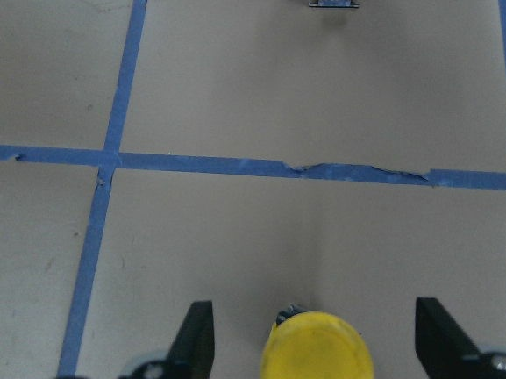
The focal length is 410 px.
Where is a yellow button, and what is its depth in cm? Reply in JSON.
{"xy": [315, 359], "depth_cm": 17.3}
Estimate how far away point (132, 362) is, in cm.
21.7
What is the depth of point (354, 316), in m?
0.215
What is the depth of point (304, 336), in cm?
17.6
